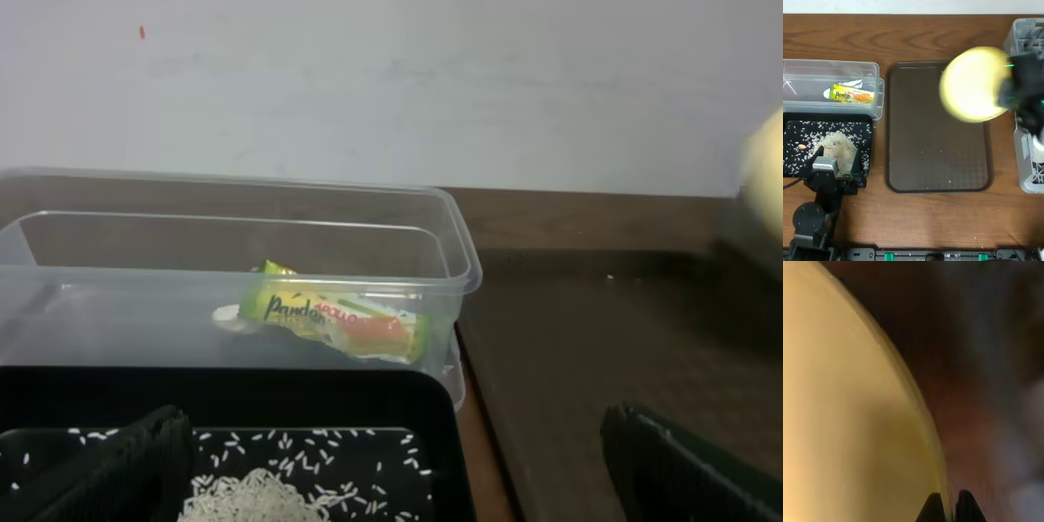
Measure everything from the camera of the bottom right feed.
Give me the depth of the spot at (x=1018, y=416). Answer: approx. 295 millimeters
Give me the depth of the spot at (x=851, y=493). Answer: approx. 144 millimeters
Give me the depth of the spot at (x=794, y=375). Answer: approx. 150 millimeters
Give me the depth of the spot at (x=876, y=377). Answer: approx. 137 millimeters
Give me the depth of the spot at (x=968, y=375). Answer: approx. 317 millimeters
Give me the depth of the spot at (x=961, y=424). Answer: approx. 308 millimeters
